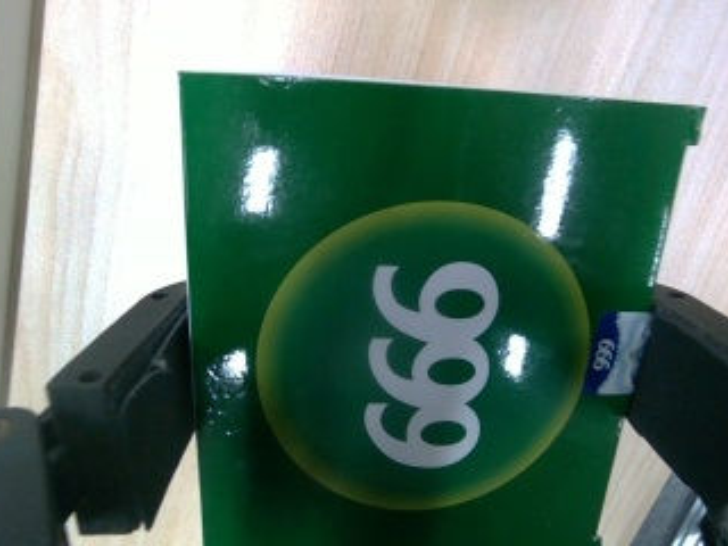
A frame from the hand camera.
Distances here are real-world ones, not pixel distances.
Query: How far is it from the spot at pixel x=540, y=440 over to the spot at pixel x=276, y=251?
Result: 5.3 cm.
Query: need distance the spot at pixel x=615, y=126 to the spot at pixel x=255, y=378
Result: 6.3 cm.
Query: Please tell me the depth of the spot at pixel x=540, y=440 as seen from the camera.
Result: 8.2 cm.
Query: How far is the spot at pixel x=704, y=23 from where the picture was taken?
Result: 14.2 cm.
